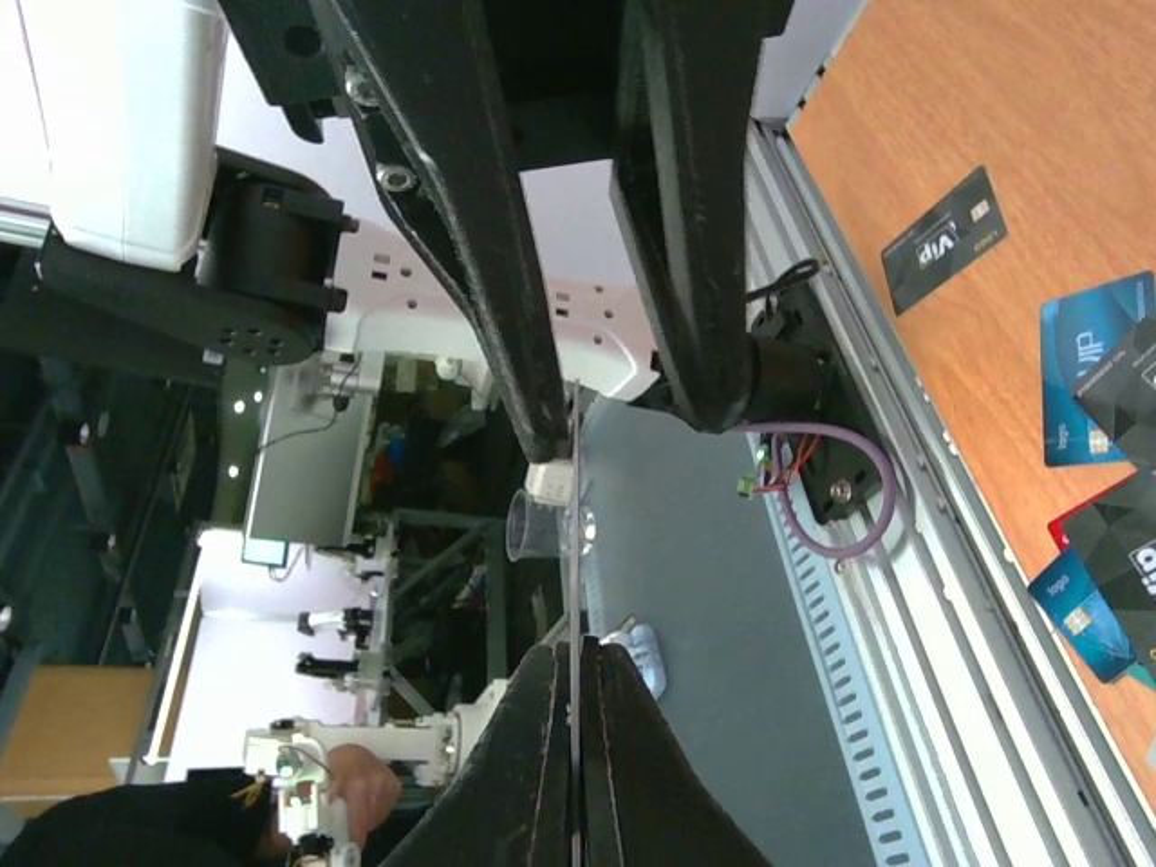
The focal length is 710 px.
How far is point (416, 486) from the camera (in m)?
3.959
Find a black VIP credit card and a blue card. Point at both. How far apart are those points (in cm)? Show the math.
Black VIP credit card: at (965, 224), depth ≈ 41.6 cm
Blue card: at (1066, 591), depth ≈ 32.9 cm
Offset in the image plane ≈ 19.6 cm
Depth offset = 41.6 - 32.9 = 8.7 cm
Distance = √(offset in the image plane² + depth offset²) = √(19.6² + 8.7²) = 21.4 cm
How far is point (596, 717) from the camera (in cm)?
7.3
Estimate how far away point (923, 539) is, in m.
0.416
